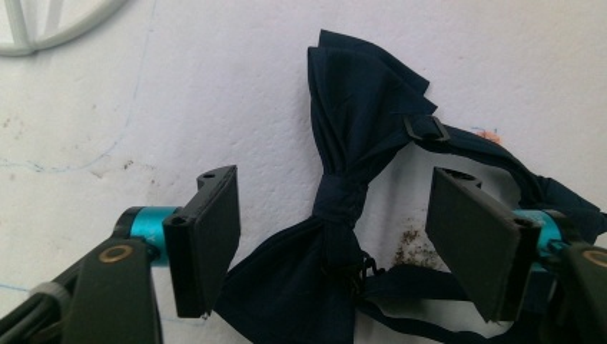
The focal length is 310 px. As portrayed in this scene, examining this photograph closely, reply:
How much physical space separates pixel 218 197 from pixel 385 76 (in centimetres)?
7.3

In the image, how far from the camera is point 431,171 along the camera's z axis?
122mm

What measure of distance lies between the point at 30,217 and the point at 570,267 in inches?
7.50

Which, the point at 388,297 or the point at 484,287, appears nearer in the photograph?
the point at 484,287

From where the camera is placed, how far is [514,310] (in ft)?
0.215

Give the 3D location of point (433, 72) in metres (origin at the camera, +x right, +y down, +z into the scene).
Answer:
(0.053, -0.041, 0.127)

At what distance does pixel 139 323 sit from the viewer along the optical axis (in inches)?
1.84

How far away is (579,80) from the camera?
4.74 inches

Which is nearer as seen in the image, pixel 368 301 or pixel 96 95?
pixel 368 301

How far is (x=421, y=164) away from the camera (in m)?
0.123

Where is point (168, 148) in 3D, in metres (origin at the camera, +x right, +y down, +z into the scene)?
(-0.059, -0.010, 0.135)

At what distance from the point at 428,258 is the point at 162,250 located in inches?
3.70

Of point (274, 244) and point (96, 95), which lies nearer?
point (274, 244)

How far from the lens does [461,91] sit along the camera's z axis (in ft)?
0.409

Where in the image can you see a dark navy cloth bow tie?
(337, 215)

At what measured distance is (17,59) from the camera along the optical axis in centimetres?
14.8

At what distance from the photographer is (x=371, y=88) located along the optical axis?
0.366 feet
